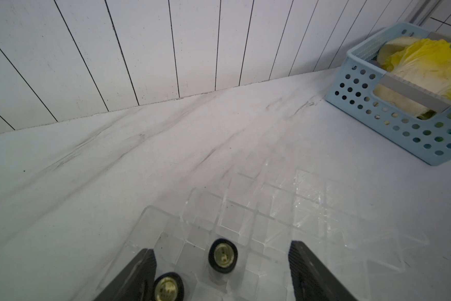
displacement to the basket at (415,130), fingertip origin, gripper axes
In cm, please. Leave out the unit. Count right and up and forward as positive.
[29.5, 0.5, 17.8]
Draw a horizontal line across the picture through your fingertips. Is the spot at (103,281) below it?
yes
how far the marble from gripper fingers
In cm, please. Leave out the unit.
21.3
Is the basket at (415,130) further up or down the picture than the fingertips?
up
